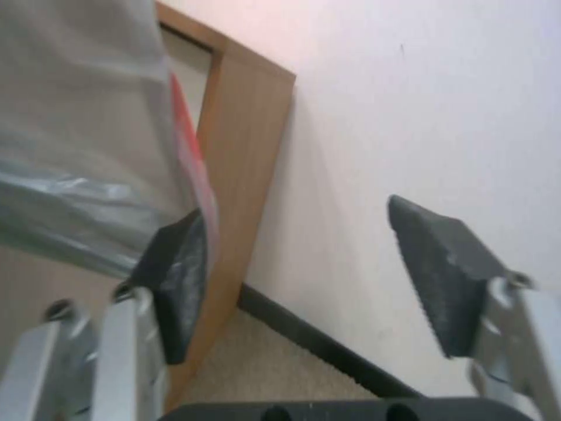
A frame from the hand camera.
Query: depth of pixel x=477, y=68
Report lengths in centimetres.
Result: 50.5 centimetres
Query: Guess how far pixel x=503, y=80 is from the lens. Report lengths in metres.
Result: 0.499 metres
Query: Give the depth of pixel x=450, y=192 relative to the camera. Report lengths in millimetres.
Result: 559 millimetres
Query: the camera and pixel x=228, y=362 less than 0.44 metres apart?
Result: no
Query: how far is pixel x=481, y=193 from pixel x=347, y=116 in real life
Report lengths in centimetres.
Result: 28.4 centimetres
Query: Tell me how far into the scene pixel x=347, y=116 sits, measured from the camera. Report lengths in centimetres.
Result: 57.7 centimetres
